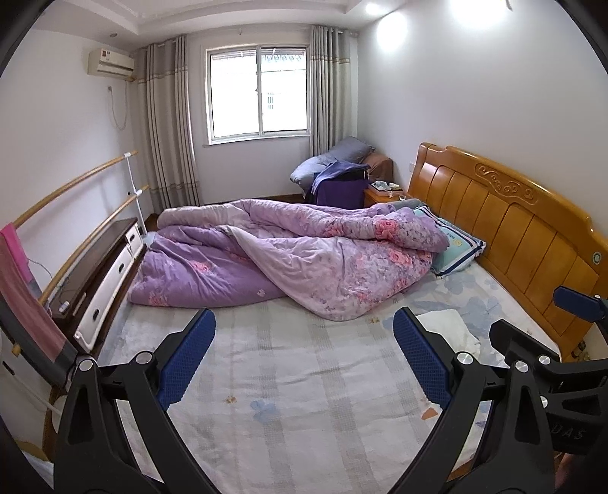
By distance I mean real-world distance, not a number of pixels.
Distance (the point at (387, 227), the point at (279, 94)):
274 centimeters
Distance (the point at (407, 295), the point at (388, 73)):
239 centimeters
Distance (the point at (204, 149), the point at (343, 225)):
255 centimeters
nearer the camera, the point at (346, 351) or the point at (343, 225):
The point at (346, 351)
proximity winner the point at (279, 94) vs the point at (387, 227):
The point at (387, 227)
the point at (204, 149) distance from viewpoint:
279 centimeters
